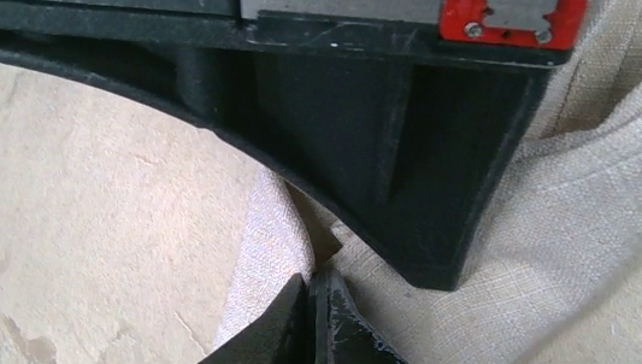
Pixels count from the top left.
Find which of the spot at pixel <577, 0> and the spot at pixel <210, 293> lies farther from the camera. Return JSON.

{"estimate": "spot at pixel <210, 293>"}

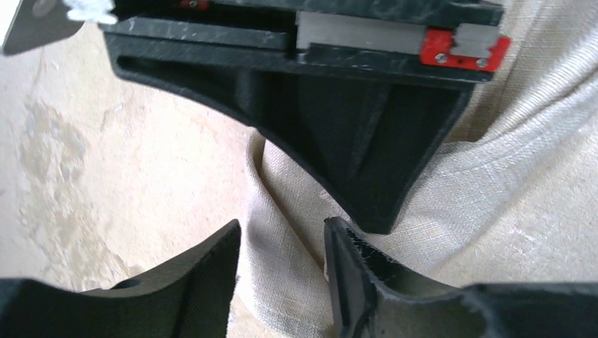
Find which of the spot at pixel <542, 126> and the spot at pixel <20, 242> lies farther from the camera. Return JSON.

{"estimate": "spot at pixel <20, 242>"}

